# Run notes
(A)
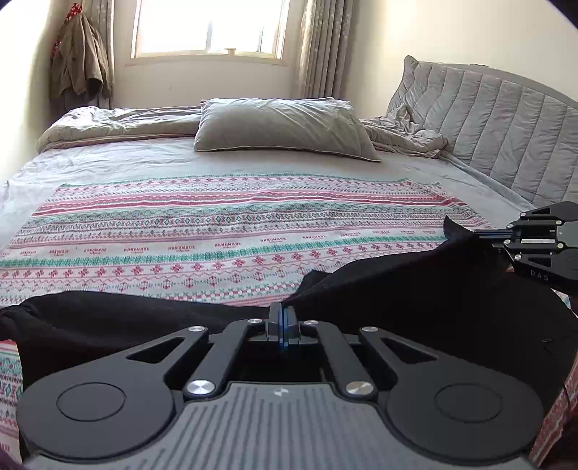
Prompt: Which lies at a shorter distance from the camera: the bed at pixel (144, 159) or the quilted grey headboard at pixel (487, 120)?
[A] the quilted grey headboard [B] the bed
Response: B

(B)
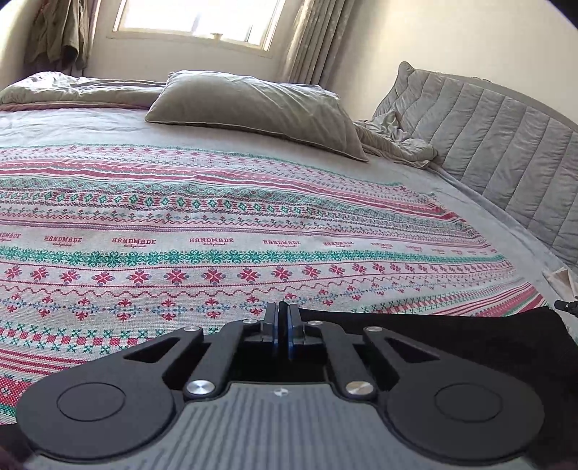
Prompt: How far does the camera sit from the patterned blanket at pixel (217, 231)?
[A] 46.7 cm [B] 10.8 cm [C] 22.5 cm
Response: C

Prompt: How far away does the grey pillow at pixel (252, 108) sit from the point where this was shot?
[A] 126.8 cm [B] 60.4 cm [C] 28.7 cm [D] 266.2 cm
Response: B

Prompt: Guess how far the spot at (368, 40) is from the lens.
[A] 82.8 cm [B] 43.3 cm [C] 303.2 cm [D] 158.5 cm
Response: D

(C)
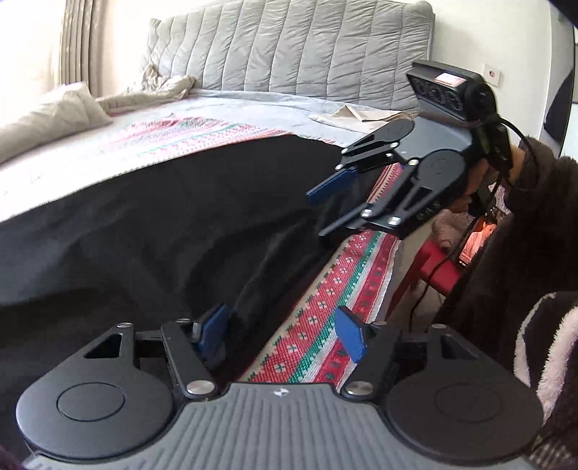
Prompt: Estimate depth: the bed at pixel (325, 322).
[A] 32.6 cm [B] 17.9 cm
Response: B

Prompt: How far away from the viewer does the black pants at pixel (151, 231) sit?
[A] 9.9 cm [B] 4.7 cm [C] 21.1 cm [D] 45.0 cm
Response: C

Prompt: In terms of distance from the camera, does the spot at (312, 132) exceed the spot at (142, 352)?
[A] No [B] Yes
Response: B

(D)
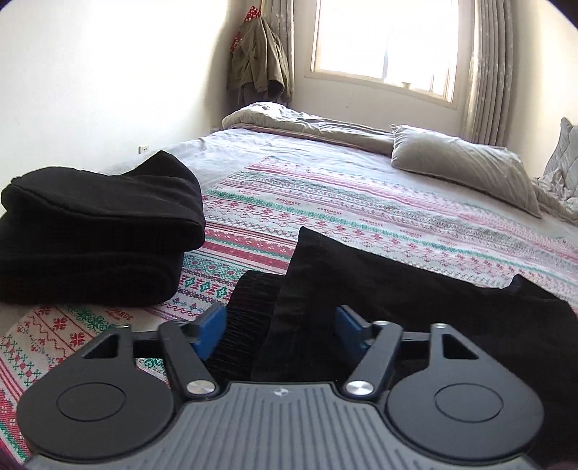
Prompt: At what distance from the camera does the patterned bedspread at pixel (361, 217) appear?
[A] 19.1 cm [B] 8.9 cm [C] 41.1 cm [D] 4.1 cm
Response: C

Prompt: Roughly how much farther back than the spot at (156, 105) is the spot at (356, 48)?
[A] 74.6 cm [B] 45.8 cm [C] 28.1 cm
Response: B

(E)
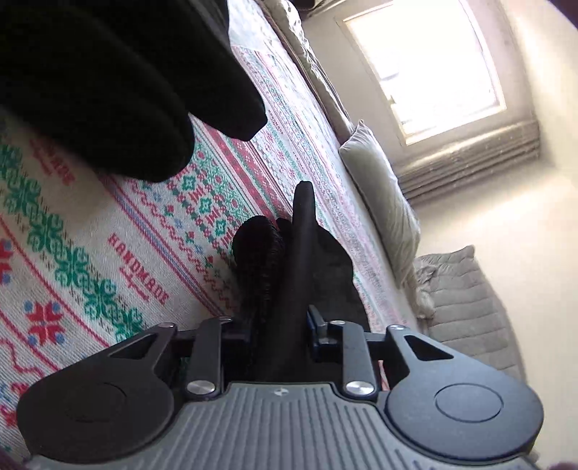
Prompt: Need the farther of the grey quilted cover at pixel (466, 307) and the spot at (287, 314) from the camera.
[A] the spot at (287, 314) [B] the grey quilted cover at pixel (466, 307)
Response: B

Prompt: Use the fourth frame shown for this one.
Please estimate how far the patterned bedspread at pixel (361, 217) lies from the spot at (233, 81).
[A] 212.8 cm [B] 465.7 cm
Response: A

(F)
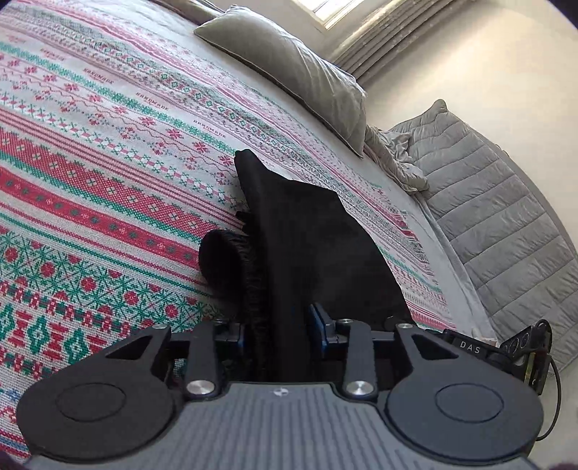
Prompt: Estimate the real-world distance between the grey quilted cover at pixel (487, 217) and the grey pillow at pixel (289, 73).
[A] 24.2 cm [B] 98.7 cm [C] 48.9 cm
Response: B

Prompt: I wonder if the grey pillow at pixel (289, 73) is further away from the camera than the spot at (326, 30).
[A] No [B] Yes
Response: A

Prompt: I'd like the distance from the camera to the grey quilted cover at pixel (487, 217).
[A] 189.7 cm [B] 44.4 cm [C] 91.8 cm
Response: C

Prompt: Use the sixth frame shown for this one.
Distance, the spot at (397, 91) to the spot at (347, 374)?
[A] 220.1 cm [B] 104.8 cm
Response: A

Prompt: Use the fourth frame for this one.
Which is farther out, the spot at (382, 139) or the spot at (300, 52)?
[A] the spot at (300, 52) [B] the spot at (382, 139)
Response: A

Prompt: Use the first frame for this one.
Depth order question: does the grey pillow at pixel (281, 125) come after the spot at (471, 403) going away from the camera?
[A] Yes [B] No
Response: A

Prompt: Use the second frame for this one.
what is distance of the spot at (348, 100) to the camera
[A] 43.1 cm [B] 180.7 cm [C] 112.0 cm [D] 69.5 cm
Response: B

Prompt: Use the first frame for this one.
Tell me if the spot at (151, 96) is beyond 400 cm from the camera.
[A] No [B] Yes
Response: A

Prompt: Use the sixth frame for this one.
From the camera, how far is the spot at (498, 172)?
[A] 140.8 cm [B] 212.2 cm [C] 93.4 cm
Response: C

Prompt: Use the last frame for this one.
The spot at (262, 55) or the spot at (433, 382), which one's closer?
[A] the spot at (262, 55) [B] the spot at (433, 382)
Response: B

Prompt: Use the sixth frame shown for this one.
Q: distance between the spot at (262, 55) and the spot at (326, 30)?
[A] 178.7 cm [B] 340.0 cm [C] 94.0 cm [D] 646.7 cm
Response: A

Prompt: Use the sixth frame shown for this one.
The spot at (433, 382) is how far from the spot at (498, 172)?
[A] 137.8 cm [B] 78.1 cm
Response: A

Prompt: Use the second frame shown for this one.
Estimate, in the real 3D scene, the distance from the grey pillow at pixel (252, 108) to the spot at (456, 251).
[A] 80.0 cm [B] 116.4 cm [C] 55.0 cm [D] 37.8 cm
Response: C

